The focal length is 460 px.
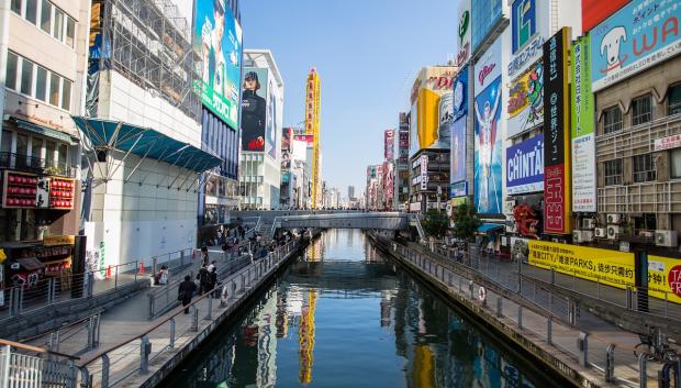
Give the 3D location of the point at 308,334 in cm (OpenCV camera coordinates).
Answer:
(-146, 635, 2088)

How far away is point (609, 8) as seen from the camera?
82.1 ft

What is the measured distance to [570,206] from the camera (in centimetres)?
2944

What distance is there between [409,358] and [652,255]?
11.2 metres

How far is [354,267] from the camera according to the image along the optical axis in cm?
5059

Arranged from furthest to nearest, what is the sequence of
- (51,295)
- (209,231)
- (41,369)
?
(209,231), (51,295), (41,369)

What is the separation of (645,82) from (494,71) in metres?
29.5

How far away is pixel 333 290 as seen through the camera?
3450cm

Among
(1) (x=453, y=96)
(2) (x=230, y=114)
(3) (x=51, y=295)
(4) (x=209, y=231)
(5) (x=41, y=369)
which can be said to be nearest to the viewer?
(5) (x=41, y=369)

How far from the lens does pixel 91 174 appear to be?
24141mm

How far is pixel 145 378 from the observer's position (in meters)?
11.2

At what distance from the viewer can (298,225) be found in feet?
196

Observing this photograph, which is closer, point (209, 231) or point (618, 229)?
point (618, 229)

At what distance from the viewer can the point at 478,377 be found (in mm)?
15344

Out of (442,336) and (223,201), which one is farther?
(223,201)

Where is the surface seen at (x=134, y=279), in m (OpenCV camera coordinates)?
(-10.34, 4.30, 23.20)

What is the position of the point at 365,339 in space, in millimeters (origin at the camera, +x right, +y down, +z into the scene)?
(1091, 6401, 20406)

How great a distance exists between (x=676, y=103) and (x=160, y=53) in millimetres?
31381

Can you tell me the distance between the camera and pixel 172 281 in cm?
2548

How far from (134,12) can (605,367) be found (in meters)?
30.7

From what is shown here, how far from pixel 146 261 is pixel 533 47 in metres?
34.8

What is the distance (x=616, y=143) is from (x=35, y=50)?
91.1 feet
